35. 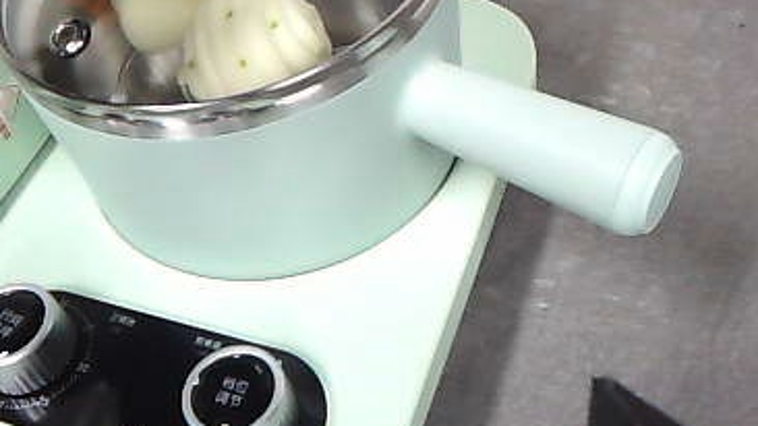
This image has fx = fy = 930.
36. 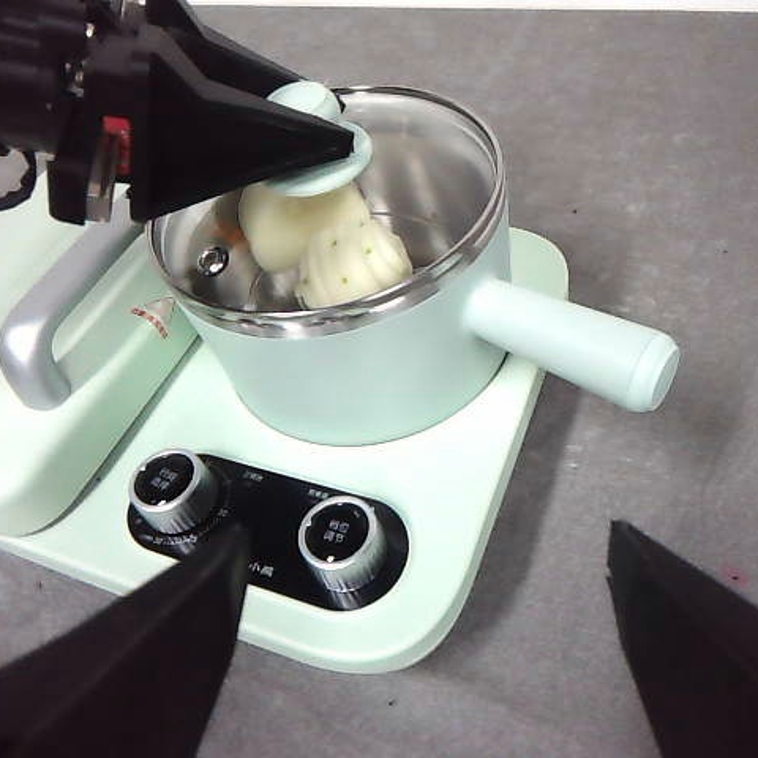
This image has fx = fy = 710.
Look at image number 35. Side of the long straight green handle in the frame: right.
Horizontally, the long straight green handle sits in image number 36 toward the right.
